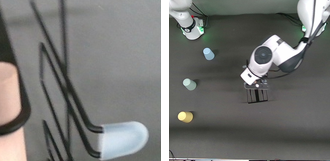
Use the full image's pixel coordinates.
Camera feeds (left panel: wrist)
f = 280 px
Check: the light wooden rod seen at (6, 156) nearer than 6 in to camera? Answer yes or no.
yes
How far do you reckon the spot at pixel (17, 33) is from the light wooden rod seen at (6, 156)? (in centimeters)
27.1 cm
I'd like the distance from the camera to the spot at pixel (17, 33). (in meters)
0.339 m
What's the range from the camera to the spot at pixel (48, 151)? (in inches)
14.8 in
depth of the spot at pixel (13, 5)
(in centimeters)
33.2 cm
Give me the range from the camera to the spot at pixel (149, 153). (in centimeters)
41.1 cm
